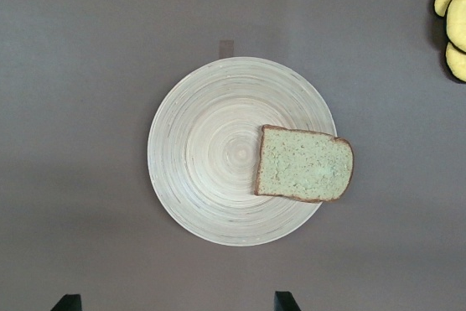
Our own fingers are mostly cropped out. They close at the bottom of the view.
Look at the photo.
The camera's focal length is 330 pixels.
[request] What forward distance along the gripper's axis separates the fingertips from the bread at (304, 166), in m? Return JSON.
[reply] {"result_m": 0.349}
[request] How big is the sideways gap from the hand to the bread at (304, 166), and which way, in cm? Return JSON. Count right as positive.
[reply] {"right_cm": 17.3}
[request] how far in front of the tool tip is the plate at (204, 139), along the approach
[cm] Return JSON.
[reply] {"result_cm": 38.5}
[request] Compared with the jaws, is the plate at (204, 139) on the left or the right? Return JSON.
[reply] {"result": "right"}
